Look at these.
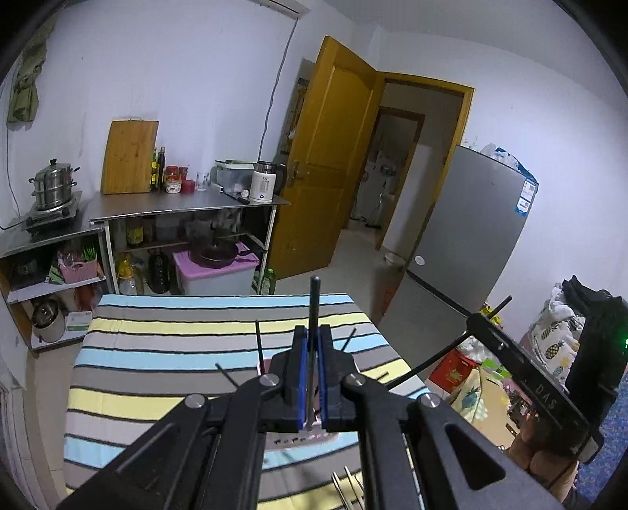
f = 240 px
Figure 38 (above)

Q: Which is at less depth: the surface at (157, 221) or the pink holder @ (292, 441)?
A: The pink holder @ (292, 441), I think.
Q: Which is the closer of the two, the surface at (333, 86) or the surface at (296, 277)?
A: The closer one is the surface at (333, 86).
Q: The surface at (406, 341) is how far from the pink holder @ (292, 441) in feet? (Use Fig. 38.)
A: My estimate is 4.0 feet.
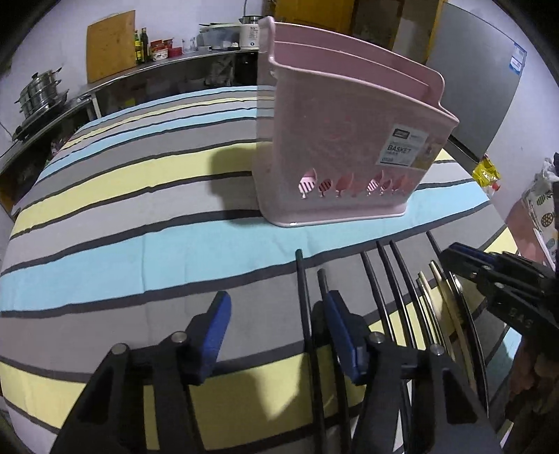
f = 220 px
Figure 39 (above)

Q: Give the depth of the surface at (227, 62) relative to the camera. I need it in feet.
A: Roughly 3.5 feet.
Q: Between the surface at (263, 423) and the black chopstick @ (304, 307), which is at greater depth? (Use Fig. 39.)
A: The black chopstick @ (304, 307), it's more distant.
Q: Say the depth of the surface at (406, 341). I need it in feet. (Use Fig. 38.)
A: Maybe 4.5 feet.
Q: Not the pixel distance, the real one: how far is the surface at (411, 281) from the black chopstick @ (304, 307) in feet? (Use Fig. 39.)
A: Approximately 0.3 feet.
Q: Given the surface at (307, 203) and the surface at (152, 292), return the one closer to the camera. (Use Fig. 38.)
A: The surface at (152, 292) is nearer.
